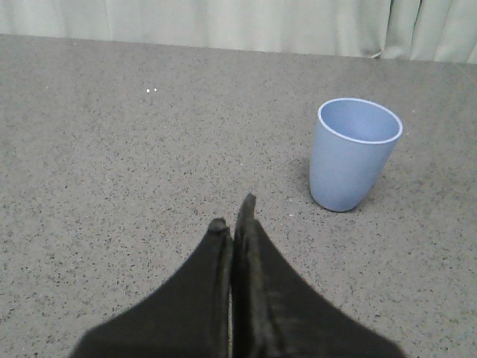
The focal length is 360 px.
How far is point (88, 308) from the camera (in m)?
0.300
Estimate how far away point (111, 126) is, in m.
0.498
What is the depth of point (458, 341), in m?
0.296
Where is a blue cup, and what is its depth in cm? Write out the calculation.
Position in the image: (358, 133)
Opposite edges: (316, 201), (371, 101)
Apparent size = sqrt((371 - 316)^2 + (201 - 101)^2) = 114 px
True size ≈ 11.9 cm
Distance = focal length * true size / apparent size = 360 * 11.9 / 114 = 37.6 cm
